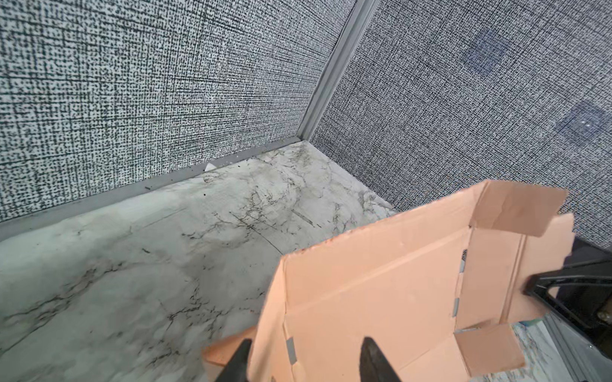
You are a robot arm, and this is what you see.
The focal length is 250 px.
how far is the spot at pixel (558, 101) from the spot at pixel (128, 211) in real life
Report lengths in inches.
30.1
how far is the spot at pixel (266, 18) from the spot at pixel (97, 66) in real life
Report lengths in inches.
9.6
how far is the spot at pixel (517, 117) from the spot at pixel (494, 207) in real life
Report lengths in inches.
20.0
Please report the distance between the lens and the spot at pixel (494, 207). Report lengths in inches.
7.3
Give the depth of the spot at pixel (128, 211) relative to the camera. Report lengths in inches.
10.6
